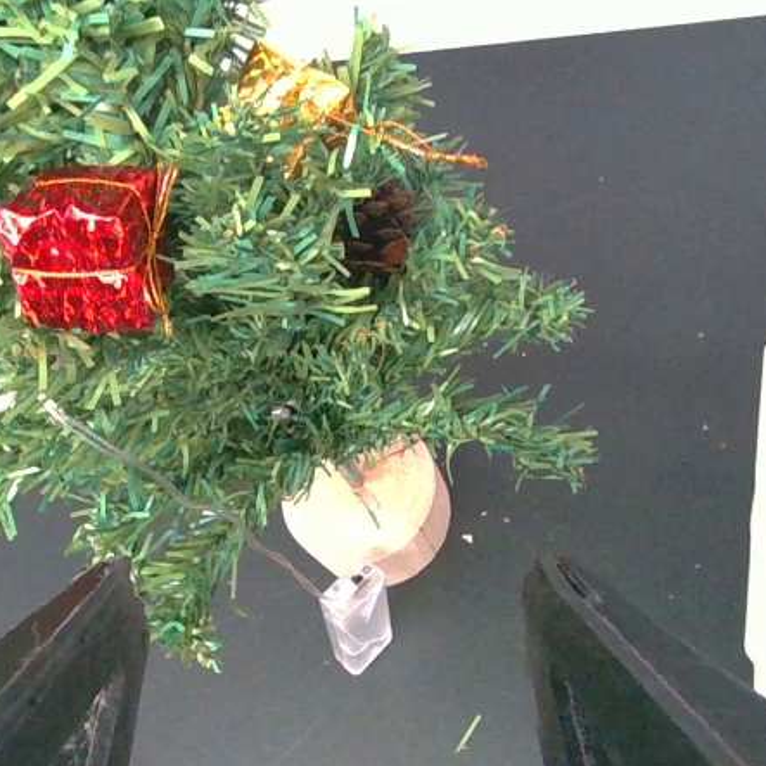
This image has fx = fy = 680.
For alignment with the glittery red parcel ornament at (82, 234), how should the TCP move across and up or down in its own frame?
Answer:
Left: 0.058 m, then up: 0.030 m.
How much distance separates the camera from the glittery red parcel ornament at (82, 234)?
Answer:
About 0.155 m.
